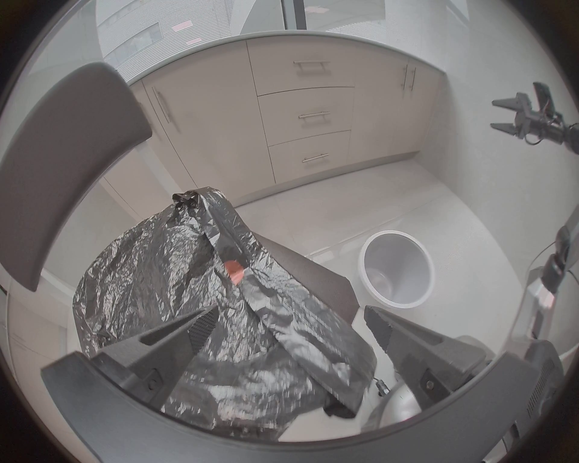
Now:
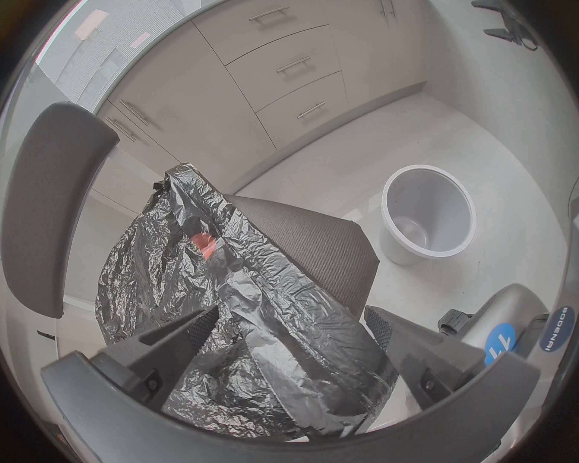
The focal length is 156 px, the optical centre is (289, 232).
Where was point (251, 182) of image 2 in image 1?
[243, 205]
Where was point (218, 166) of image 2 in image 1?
[219, 183]
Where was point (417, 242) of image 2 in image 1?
[382, 292]
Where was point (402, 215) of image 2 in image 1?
[374, 268]
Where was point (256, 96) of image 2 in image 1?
[274, 132]
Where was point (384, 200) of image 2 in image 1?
[362, 253]
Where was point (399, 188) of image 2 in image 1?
[376, 246]
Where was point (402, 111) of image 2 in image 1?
[391, 174]
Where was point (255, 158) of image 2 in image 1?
[254, 185]
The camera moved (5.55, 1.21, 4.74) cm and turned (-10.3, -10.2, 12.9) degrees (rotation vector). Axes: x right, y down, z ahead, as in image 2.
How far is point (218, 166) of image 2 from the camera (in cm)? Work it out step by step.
Match in image 1: (219, 183)
Lens distortion: too large to triangulate
Depth ≈ 65.0 cm
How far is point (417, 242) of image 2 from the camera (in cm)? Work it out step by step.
Match in image 1: (382, 292)
Lens distortion: too large to triangulate
Depth ≈ 44.3 cm
